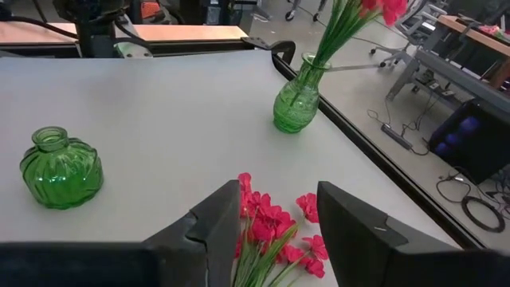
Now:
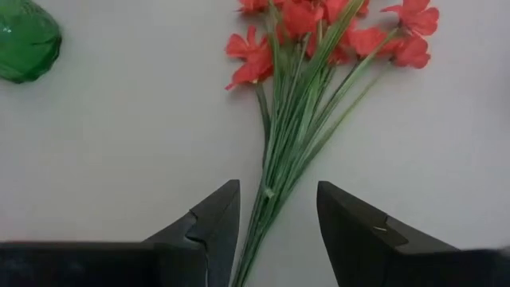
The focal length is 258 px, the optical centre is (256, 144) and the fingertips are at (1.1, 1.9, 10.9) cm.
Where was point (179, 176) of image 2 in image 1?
out of view
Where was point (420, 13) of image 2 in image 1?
[321, 247]
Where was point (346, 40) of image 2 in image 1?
[283, 250]
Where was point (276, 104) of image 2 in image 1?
[238, 278]
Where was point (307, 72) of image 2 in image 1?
[260, 263]
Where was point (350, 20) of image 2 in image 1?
[287, 239]
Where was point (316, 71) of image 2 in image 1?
[265, 264]
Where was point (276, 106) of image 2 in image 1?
[238, 280]
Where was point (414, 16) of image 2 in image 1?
[318, 247]
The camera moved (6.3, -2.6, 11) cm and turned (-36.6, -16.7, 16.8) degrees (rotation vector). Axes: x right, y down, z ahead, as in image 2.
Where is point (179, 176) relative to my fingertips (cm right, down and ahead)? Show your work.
Same point in image 1: out of view, so can't triangulate
Estimated depth ≈ 17.9 cm
Right of the camera = (x - centre x) × depth / focal length = (179 - 256) × 17.9 / 258 = -5.3 cm
Down from the camera = (y - centre y) × depth / focal length = (176 - 144) × 17.9 / 258 = 2.2 cm
From the fingertips = (right, down, depth) - fingertips = (-5.3, 2.2, 17.9) - (1.1, 1.9, 10.9) = (-6.4, 0.3, 7.0) cm
Is that point where the fingertips would close? no
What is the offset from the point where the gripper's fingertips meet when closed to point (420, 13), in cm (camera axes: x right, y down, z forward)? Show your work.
Same point in image 1: (321, 247)
Lens distortion: small, but the parallax is too slight for a reliable depth
Estimated depth ≈ 15.8 cm
Right of the camera ≈ 10.2 cm
Down from the camera ≈ -8.1 cm
From the fingertips = (right, down, depth) - fingertips = (10.2, -8.1, 15.8) - (1.1, 1.9, 10.9) = (9.1, -10.0, 4.9) cm
Is that point where the fingertips would close? no
